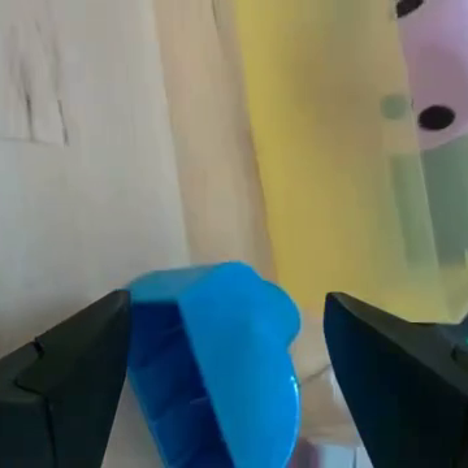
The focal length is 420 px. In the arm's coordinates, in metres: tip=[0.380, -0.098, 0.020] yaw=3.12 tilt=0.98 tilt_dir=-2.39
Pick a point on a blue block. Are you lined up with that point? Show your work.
Blue block: pixel (216, 351)
Spot straight below the gripper: (216, 309)
Offset right in the picture: about 0.000 m
Offset up in the picture: about -0.011 m
Picture right, in the arm's axes = (cos(yaw), sin(yaw)) = (cos(3.12), sin(3.12)) = (-1.000, 0.022)
Picture up, in the arm's axes = (-sin(yaw), cos(yaw)) = (-0.022, -1.000)
Move = offset right * picture right + offset up * picture up = 0.000 * (-1.000, 0.022) + (-0.011) * (-0.022, -1.000) = (0.000, 0.011) m
Target = tip + move = (0.380, -0.098) + (0.000, 0.011) = (0.380, -0.087) m
Distance to move = sqrt(0.000^2 + 0.011^2) = 0.011 m
Lined up (within 0.02 m)? 0.011 < 0.02, so yes
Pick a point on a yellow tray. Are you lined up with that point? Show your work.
Yellow tray: pixel (359, 170)
Spot straight below the gripper: (216, 309)
Offset right in the picture: about 0.063 m
Offset up in the picture: about 0.054 m
Picture right, in the arm's axes = (cos(yaw), sin(yaw)) = (cos(3.12), sin(3.12)) = (-1.000, 0.022)
Picture up, in the arm's axes = (-sin(yaw), cos(yaw)) = (-0.022, -1.000)
Move = offset right * picture right + offset up * picture up = 0.063 * (-1.000, 0.022) + 0.054 * (-0.022, -1.000) = (-0.064, -0.053) m
Target = tip + move = (0.380, -0.098) + (-0.064, -0.053) = (0.316, -0.151) m
Distance to move = sqrt((-0.064)^2 + (-0.053)^2) = 0.083 m
Lined up (within 0.02 m)? 0.083 >= 0.02, so no
